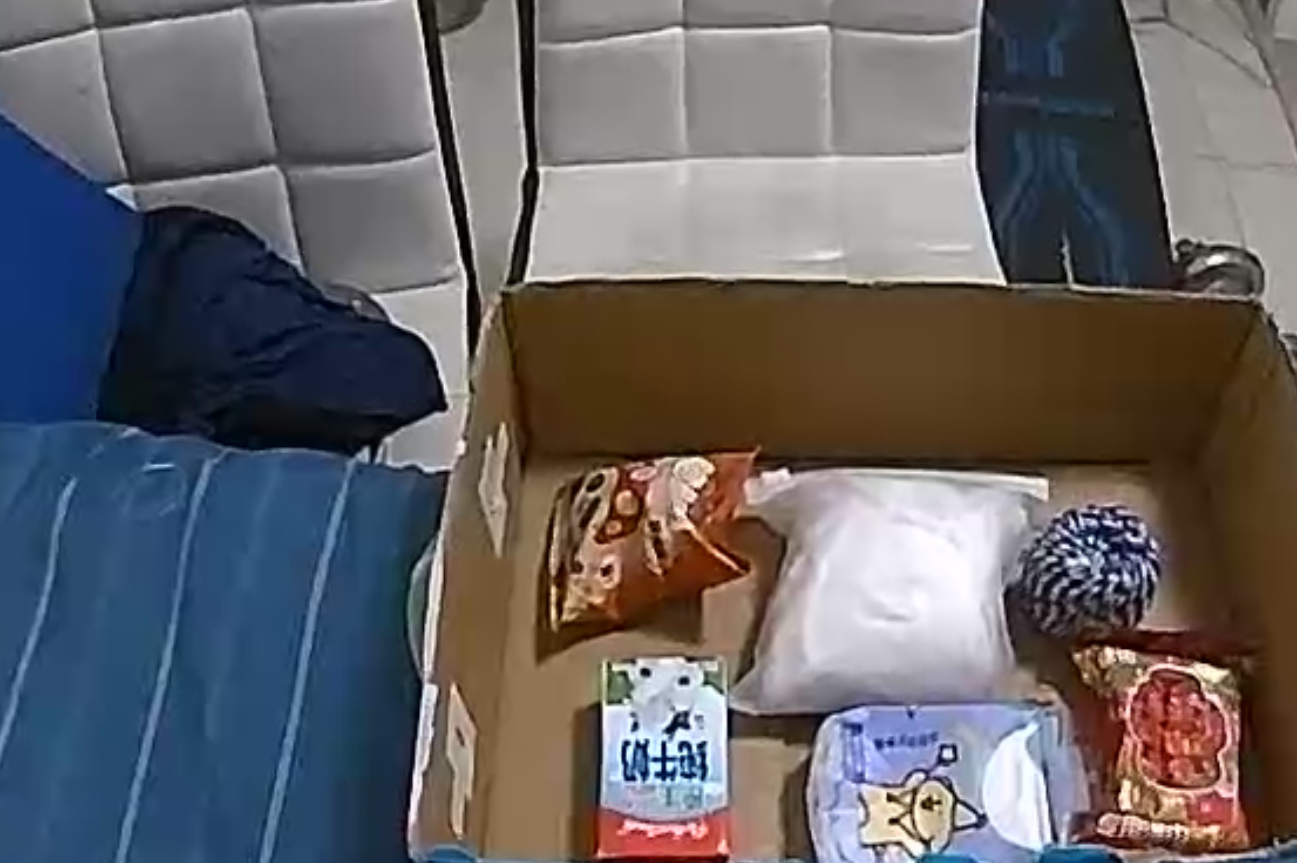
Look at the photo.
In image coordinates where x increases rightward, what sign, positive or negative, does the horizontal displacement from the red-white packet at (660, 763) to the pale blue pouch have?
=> Positive
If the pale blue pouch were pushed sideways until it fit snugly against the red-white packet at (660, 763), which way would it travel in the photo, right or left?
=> Left
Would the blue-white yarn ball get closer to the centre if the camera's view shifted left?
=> No
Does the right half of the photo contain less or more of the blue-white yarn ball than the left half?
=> More
